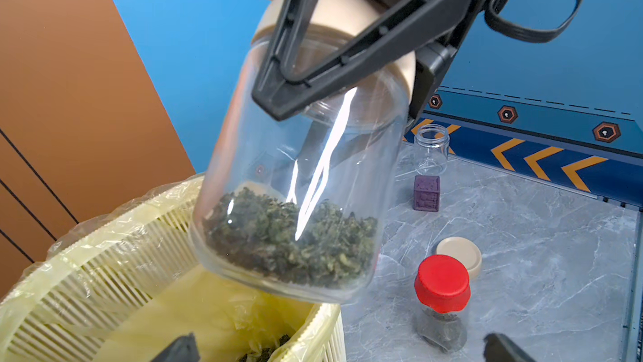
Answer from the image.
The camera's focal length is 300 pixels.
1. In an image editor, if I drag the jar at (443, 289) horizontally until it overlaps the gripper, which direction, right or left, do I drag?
Left.
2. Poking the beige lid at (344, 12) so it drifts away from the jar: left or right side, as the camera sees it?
Right.
